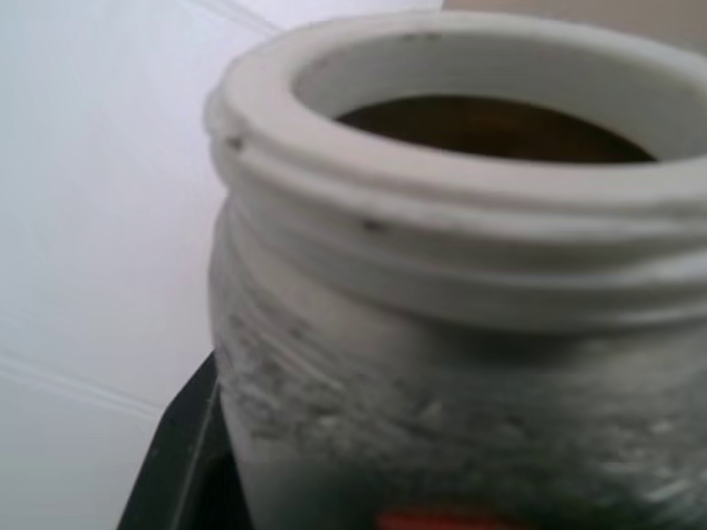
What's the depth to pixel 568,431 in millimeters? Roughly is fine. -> 61 mm
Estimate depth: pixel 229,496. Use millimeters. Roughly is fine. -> 64 mm
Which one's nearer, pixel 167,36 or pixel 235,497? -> Pixel 235,497
